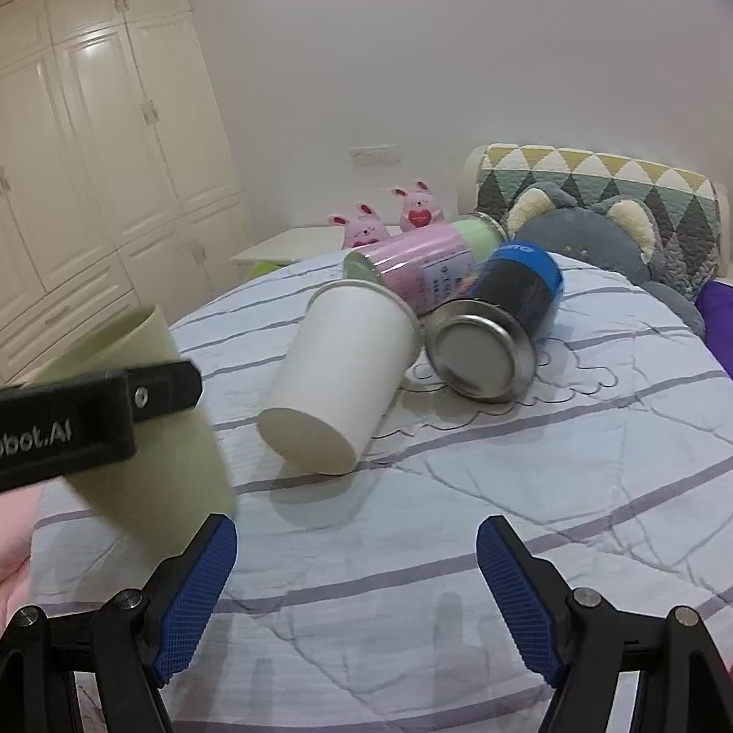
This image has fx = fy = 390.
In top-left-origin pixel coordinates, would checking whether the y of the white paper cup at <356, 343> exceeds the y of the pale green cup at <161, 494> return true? No
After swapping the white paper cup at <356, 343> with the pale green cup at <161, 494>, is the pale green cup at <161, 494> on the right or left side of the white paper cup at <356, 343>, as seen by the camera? Right
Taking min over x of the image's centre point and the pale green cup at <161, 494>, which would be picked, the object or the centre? The object
